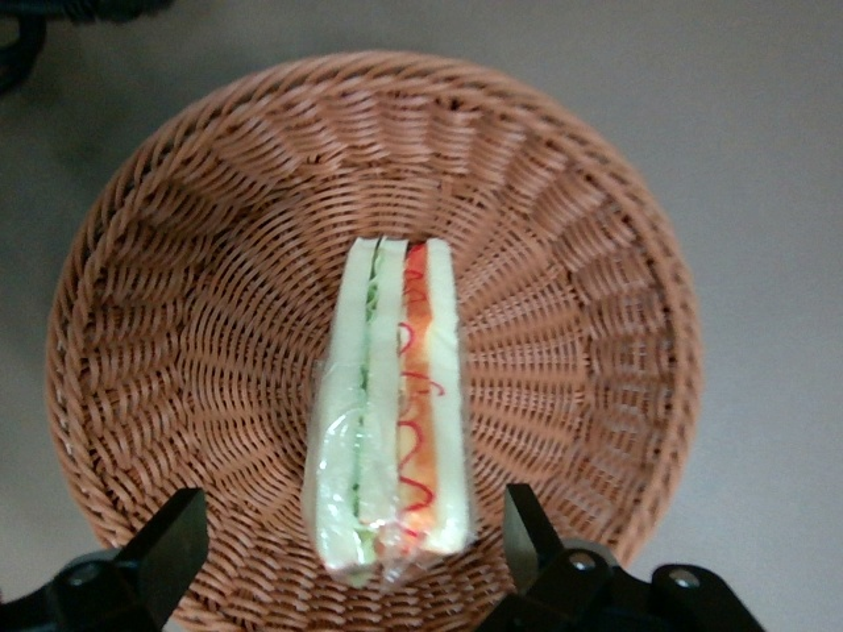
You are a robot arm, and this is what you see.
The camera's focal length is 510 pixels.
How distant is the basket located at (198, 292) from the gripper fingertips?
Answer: 0.158 m
